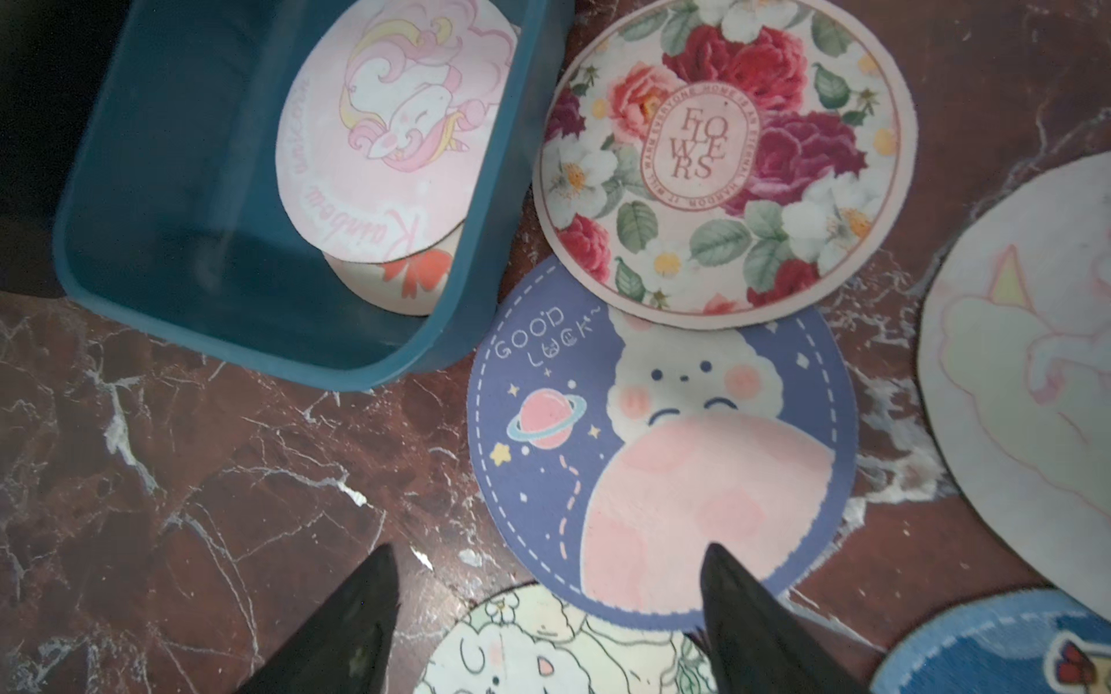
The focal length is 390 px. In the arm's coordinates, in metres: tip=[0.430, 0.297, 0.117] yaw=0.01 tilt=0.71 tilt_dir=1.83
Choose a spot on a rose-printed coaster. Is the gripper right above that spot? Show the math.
Rose-printed coaster: at (721, 157)
Spot straight below the gripper: (589, 499)
Error right in the picture ~ 0.072 m
Error up in the picture ~ 0.156 m
Picture right, in the arm's axes = (cos(yaw), sin(yaw)) = (cos(0.01), sin(0.01)) = (1.000, 0.010)
Picture up, in the arm's axes = (-sin(yaw), cos(yaw)) = (-0.010, 1.000)
Move = error right * picture right + error up * picture up = 0.072 * (1.000, 0.010) + 0.156 * (-0.010, 1.000) = (0.070, 0.157) m
New position = tip + move = (0.430, 0.297) + (0.070, 0.157) = (0.500, 0.454) m
Length of the move = sqrt(0.070**2 + 0.157**2) = 0.172 m
Lined up (within 0.02 m)? 0.172 >= 0.02, so no
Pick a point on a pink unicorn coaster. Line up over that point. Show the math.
Pink unicorn coaster: at (392, 131)
Spot straight below the gripper: (589, 499)
Error right in the picture ~ -0.116 m
Error up in the picture ~ 0.199 m
Picture right, in the arm's axes = (cos(yaw), sin(yaw)) = (cos(0.01), sin(0.01)) = (1.000, 0.010)
Picture up, in the arm's axes = (-sin(yaw), cos(yaw)) = (-0.010, 1.000)
Move = error right * picture right + error up * picture up = -0.116 * (1.000, 0.010) + 0.199 * (-0.010, 1.000) = (-0.118, 0.198) m
New position = tip + move = (0.430, 0.297) + (-0.118, 0.198) = (0.312, 0.495) m
Length of the move = sqrt((-0.118)**2 + 0.198**2) = 0.230 m
Lined up to begin with (within 0.02 m)? 0.230 >= 0.02, so no
